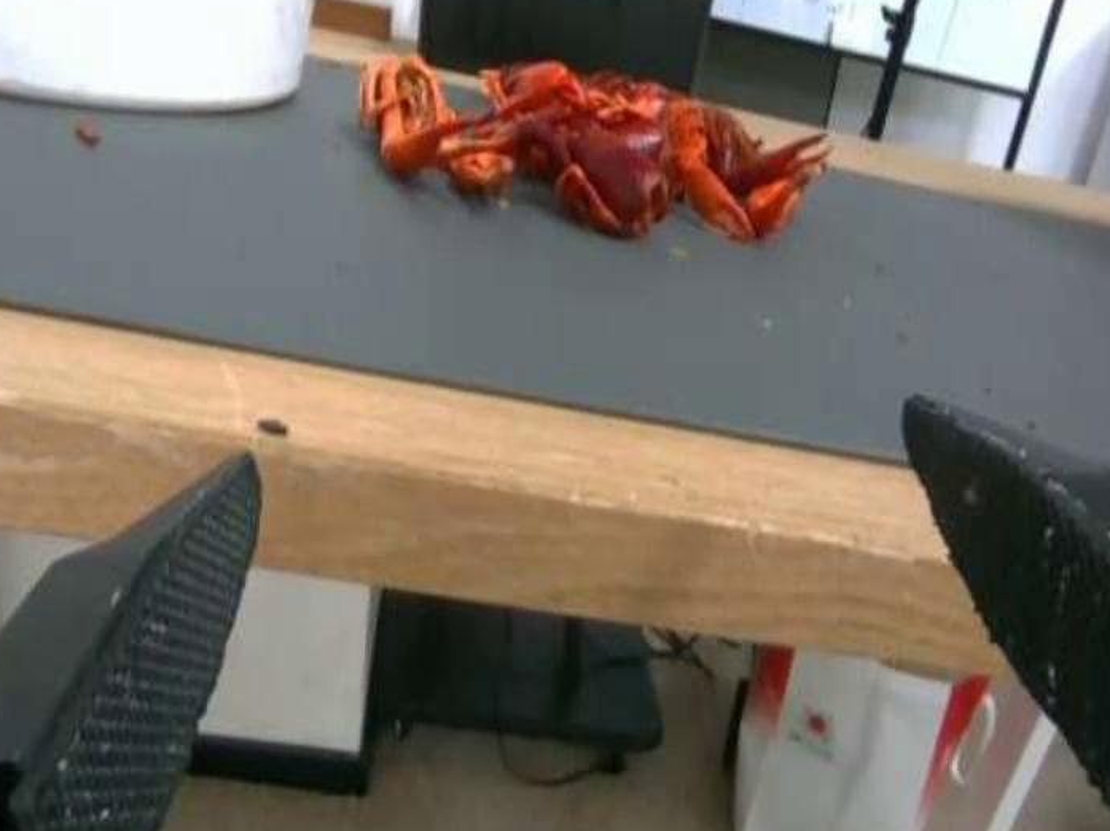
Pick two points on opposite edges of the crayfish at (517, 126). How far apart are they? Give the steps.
Actual size ≈ 20.2 cm
Edge pixels: (362, 82), (797, 205)
Size in the image = √((797 − 362)² + (205 − 82)²) = 452 px
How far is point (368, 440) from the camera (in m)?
0.15
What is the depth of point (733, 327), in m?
0.24
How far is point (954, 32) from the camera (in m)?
2.50
